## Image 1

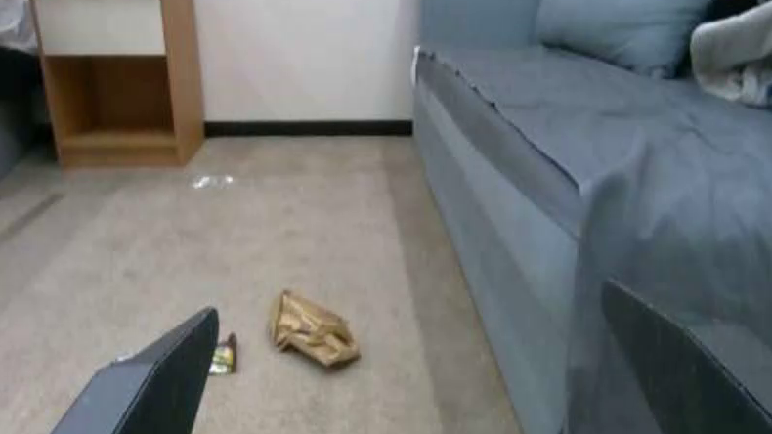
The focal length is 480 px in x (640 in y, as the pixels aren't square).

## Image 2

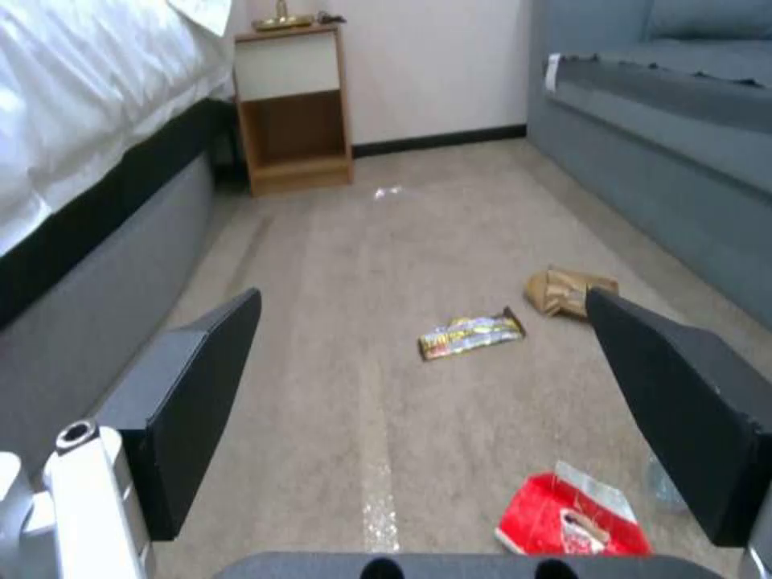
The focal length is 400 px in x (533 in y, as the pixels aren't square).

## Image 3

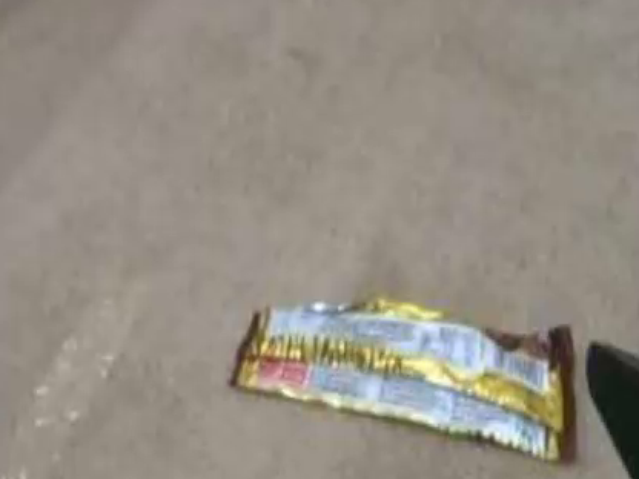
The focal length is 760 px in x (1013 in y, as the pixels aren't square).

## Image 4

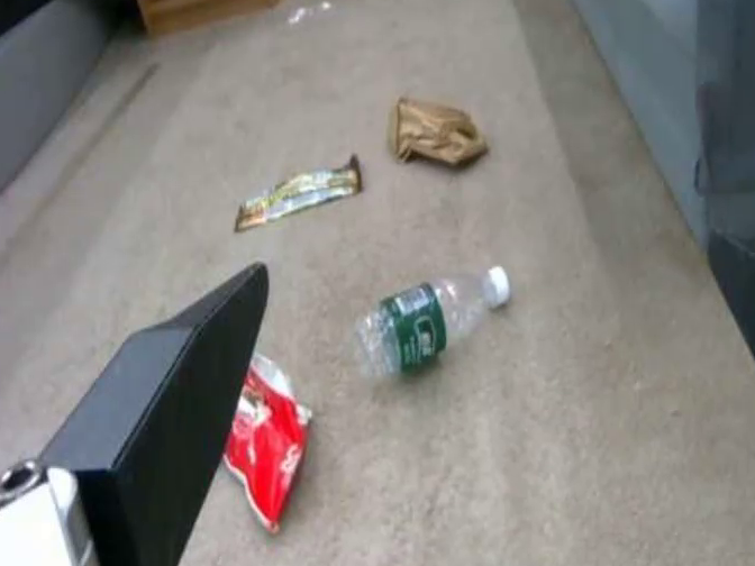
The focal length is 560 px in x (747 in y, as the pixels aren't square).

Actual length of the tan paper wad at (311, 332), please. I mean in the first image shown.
In real life, the tan paper wad at (311, 332) is about 16 cm long.
